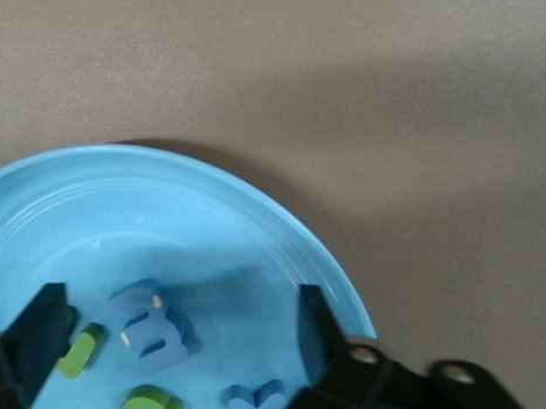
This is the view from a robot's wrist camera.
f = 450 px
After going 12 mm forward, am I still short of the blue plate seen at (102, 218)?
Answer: Yes.
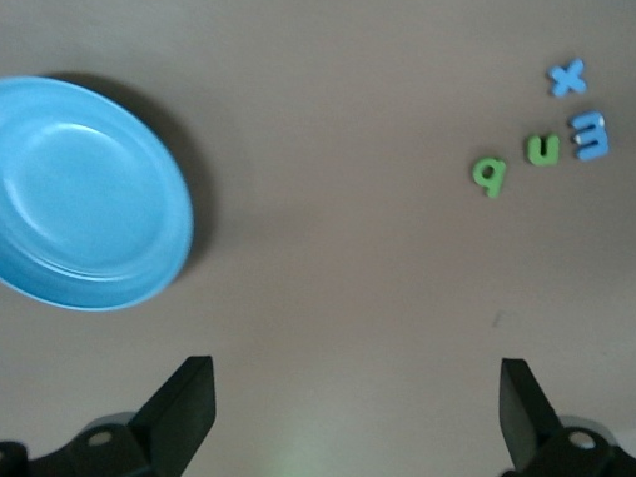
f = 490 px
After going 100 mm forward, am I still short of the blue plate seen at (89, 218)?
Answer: Yes.
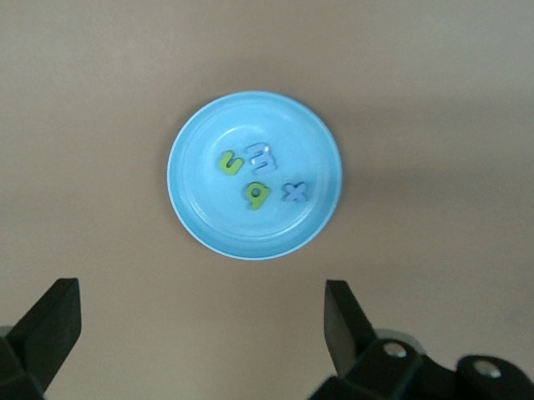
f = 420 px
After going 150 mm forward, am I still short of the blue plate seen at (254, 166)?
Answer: Yes.
